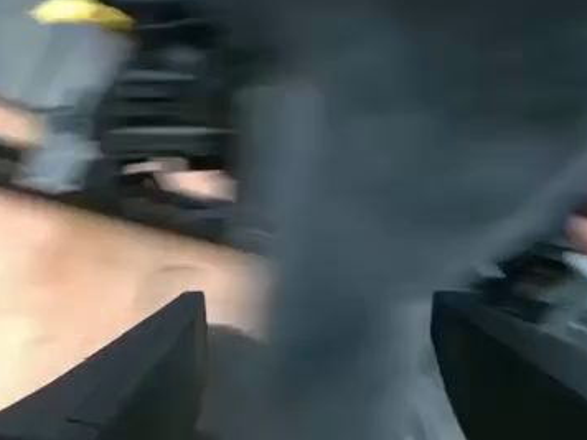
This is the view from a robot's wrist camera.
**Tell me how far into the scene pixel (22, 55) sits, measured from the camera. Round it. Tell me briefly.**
Pixel (22, 55) sits 270 centimeters from the camera.

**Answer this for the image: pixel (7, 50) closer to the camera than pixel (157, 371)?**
no

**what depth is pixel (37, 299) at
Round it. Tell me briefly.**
Measured from the camera, pixel (37, 299) is 47 centimeters away.

